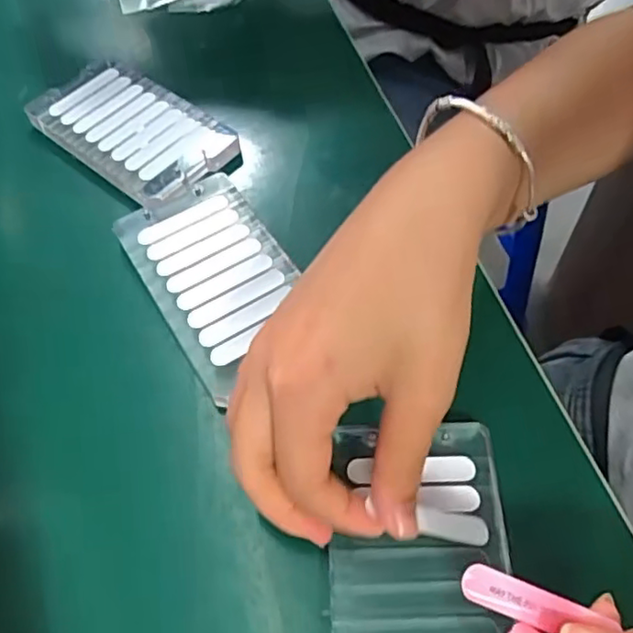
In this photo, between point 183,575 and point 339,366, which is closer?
point 339,366

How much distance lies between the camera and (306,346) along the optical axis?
7.74 inches

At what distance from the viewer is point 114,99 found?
1.250 feet

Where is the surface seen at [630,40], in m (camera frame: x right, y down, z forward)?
(0.152, -0.133, 0.302)

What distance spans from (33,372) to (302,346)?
17.2 centimetres

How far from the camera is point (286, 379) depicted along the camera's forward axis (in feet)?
0.65

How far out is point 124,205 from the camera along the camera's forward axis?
0.34 m

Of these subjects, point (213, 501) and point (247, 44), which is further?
point (247, 44)

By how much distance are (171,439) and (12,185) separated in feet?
0.63

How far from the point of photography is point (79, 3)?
0.47 meters

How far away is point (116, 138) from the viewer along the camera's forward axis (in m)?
0.36

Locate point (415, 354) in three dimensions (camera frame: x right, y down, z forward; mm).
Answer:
(32, 12, 202)

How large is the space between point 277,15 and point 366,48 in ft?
0.79

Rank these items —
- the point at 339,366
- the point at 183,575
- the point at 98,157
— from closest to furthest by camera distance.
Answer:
the point at 339,366 → the point at 183,575 → the point at 98,157

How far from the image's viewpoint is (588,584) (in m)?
0.24

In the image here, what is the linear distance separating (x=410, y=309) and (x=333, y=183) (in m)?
0.17

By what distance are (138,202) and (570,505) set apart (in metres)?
0.26

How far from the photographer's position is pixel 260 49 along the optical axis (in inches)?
16.59

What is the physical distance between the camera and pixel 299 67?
0.42 metres

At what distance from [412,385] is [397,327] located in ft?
0.07

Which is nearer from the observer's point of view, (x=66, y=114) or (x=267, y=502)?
(x=267, y=502)

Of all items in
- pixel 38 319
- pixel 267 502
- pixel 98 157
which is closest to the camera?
pixel 267 502

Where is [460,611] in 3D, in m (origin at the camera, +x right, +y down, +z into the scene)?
(0.052, 0.107, 0.227)
